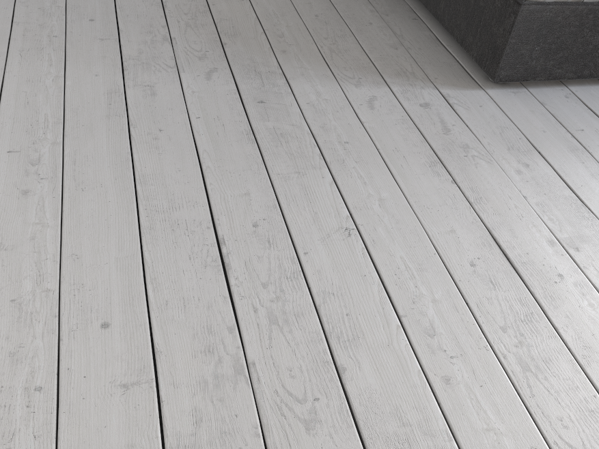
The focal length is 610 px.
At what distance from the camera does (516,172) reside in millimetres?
1776

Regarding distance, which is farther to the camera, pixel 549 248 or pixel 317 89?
pixel 317 89

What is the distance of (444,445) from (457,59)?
1.60 m

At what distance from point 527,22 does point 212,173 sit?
116cm

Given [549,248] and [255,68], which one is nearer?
[549,248]

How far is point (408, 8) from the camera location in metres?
2.58

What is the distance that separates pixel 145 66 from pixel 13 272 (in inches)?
36.7

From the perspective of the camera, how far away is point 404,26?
2.44 meters

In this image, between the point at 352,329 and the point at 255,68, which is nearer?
the point at 352,329

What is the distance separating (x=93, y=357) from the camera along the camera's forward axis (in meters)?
1.17

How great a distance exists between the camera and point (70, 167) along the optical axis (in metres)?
1.58

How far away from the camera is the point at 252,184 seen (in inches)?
63.1

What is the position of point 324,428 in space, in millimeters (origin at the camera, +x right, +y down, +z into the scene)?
(45, 375, 1112)

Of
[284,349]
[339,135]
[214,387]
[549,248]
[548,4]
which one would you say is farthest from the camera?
[548,4]

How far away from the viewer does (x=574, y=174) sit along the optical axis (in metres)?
1.80

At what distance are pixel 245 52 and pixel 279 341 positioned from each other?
1.24m

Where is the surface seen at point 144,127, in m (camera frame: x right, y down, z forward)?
(-0.44, -0.28, 1.74)

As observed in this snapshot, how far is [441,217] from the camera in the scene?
1587mm

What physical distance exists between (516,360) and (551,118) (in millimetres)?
1077

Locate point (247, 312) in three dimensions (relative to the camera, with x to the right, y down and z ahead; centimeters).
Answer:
(-11, 19, 129)

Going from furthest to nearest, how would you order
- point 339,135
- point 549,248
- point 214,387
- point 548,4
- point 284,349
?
point 548,4 → point 339,135 → point 549,248 → point 284,349 → point 214,387

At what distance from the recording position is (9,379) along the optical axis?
1.12 meters

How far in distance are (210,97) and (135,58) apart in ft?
1.10
